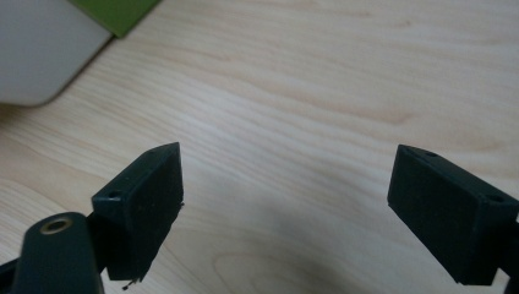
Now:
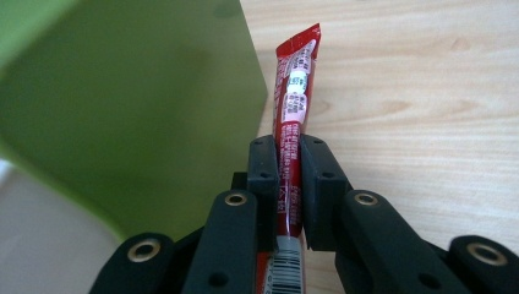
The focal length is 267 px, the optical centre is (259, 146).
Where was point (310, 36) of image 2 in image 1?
out of view
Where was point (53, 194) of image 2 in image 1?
out of view
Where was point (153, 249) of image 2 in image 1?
on the gripper
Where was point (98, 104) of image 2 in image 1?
out of view
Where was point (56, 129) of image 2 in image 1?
out of view
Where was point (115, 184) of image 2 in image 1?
out of view
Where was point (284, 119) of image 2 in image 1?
out of view
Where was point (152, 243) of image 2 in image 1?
on the gripper
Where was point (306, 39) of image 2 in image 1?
out of view
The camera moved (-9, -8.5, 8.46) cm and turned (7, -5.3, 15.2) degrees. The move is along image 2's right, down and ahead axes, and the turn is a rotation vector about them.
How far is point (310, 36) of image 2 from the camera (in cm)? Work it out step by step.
In image 1: out of view, so can't triangulate
Estimated depth ≈ 13.6 cm
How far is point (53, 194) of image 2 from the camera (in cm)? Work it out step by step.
In image 1: out of view, so can't triangulate
Estimated depth ≈ 6.1 cm
